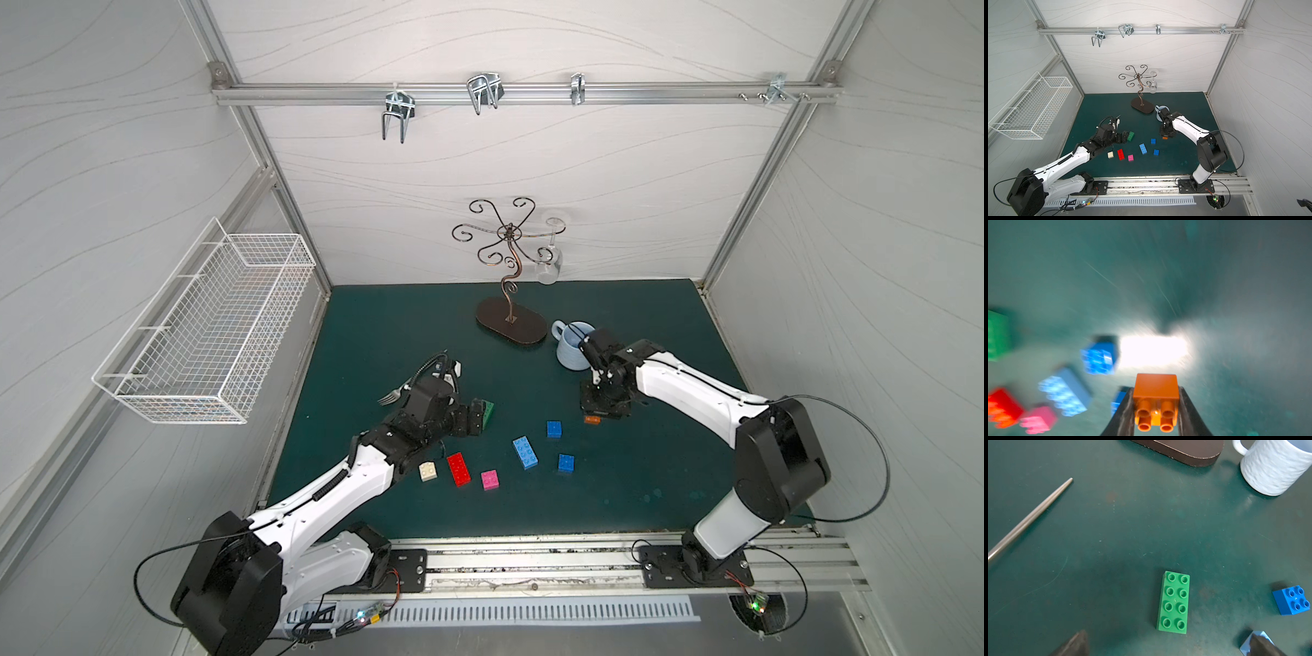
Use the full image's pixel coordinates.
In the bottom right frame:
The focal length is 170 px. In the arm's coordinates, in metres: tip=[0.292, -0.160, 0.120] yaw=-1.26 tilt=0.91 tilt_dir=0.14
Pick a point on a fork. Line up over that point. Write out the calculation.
Fork: pixel (994, 552)
Where the gripper would land: (1149, 639)
Error right in the picture: about -0.180 m
Error up in the picture: about 0.084 m
Picture right, in the arm's axes = (cos(yaw), sin(yaw)) = (cos(-1.26), sin(-1.26)) = (0.306, -0.952)
Picture up, in the arm's axes = (-sin(yaw), cos(yaw)) = (0.952, 0.306)
Move = error right * picture right + error up * picture up = -0.180 * (0.306, -0.952) + 0.084 * (0.952, 0.306) = (0.025, 0.197) m
New position = tip + move = (0.292, -0.160) + (0.025, 0.197) = (0.317, 0.037) m
Length of the move = sqrt(0.025^2 + 0.197^2) = 0.199 m
Lined up already (within 0.02 m)? 0.199 >= 0.02, so no
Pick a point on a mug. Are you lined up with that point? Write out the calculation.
Mug: pixel (1280, 455)
Where the gripper would land: (1149, 639)
Error right in the picture: about 0.183 m
Error up in the picture: about 0.237 m
Picture right, in the arm's axes = (cos(yaw), sin(yaw)) = (cos(-1.26), sin(-1.26)) = (0.306, -0.952)
Picture up, in the arm's axes = (-sin(yaw), cos(yaw)) = (0.952, 0.306)
Move = error right * picture right + error up * picture up = 0.183 * (0.306, -0.952) + 0.237 * (0.952, 0.306) = (0.282, -0.102) m
New position = tip + move = (0.292, -0.160) + (0.282, -0.102) = (0.574, -0.262) m
Length of the move = sqrt(0.282^2 + (-0.102)^2) = 0.300 m
Lined up (within 0.02 m)? 0.300 >= 0.02, so no
